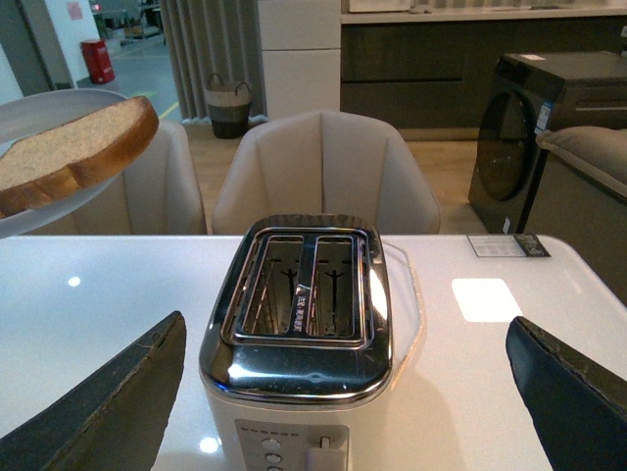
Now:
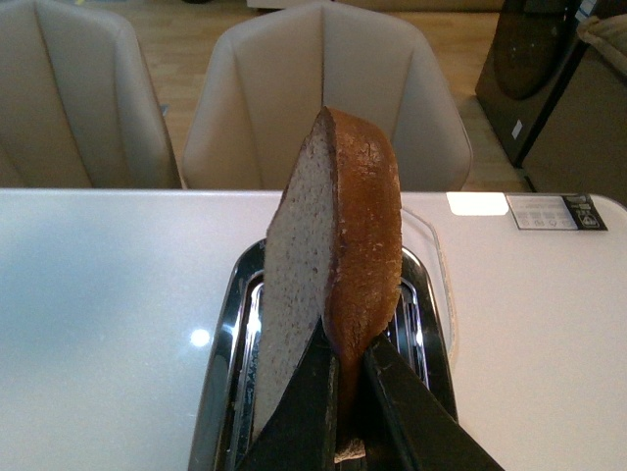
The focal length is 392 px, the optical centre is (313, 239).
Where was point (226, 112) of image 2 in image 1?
[248, 181]
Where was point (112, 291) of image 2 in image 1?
[151, 297]
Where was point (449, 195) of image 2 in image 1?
[422, 237]
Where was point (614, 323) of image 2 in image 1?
[557, 317]
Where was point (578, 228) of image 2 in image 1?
[526, 255]
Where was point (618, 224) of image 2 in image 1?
[560, 253]
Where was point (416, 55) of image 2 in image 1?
[391, 142]
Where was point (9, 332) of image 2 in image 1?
[71, 321]
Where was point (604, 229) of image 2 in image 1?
[548, 256]
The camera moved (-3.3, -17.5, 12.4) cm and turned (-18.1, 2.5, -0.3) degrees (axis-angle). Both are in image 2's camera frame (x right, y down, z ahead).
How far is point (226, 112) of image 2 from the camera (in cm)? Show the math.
Match in image 1: (248, 181)
Lens distortion: small
Corrected for the turn = (248, 181) rotated by (18.1, -2.5, 0.3) degrees = (223, 42)
Disparity in y = 42 - 112 = -70 px
Pixels from centre = 42 - 239 = -197 px
Depth = (focal length * move down - pixels from centre * move ahead) / disparity = (392 * (-17.5) - (-197) * 12.4) / (-70) = (-6860 - (-2442.8)) / (-70) = -4417.2 / (-70) = 63.1 cm
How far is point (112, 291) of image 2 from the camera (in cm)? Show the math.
Match in image 1: (151, 297)
Lens distortion: small
Corrected for the turn = (151, 297) rotated by (18.1, -2.5, 0.3) degrees = (130, 171)
Disparity in y = 171 - 291 = -120 px
Pixels from centre = 171 - 239 = -68 px
Depth = (focal length * move down - pixels from centre * move ahead) / disparity = (392 * (-17.5) - (-68) * 12.4) / (-120) = (-6860 - (-843.2)) / (-120) = -6016.8 / (-120) = 50.1 cm
